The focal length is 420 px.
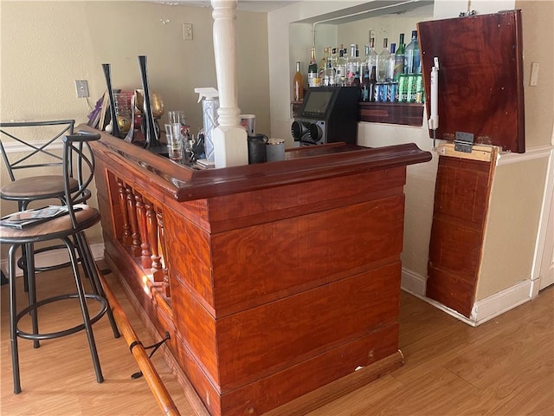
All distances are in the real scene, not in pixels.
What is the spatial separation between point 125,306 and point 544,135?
2.43 m

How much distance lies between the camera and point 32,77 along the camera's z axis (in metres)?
2.68

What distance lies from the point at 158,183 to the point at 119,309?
1.13 metres

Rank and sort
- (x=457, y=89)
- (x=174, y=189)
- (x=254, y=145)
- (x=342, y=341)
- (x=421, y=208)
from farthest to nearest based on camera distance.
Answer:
(x=421, y=208) > (x=457, y=89) > (x=342, y=341) > (x=254, y=145) > (x=174, y=189)

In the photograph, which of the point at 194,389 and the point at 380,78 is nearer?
the point at 194,389

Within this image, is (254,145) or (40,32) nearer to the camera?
(254,145)

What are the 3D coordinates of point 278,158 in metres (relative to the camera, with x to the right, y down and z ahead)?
(0.00, -0.17, 1.46)

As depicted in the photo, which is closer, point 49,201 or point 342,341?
point 342,341

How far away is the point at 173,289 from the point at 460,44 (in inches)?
64.3

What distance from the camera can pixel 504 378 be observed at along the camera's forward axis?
5.92 feet

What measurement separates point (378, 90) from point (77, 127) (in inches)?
77.3

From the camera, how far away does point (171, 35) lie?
3.05 metres

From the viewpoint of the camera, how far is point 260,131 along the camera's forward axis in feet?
11.9

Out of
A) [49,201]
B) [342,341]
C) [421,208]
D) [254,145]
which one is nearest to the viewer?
[254,145]

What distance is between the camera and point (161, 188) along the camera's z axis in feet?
4.16

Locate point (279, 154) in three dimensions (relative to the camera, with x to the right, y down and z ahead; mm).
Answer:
(7, -184, 1464)

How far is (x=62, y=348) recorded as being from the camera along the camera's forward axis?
6.79 ft

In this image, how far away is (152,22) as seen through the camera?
297 cm

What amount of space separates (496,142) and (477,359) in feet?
3.27

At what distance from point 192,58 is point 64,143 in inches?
69.4

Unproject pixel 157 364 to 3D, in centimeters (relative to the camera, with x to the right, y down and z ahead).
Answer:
(-54, 71, 192)

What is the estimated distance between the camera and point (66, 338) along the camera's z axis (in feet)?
7.06

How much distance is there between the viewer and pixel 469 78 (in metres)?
1.94
